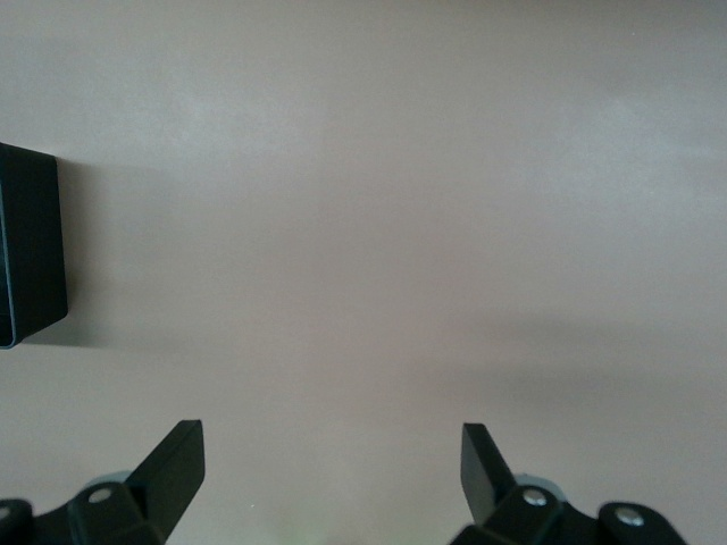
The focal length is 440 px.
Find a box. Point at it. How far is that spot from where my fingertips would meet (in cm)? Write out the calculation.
Where the fingertips would meet: at (337, 434), depth ≈ 16.4 cm
Box: at (28, 243), depth ≈ 51.8 cm
Forward = object depth − fingertip depth = 51.8 − 16.4 = 35.4 cm
Right of the fingertips ≈ -39.1 cm
Down from the fingertips ≈ -9.6 cm
Distance = √(forward² + right² + down²) = √(35.4² + (-39.1)² + (-9.6)²) = 53.6 cm
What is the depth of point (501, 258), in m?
0.575
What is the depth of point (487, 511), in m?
0.121
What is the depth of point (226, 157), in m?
0.562
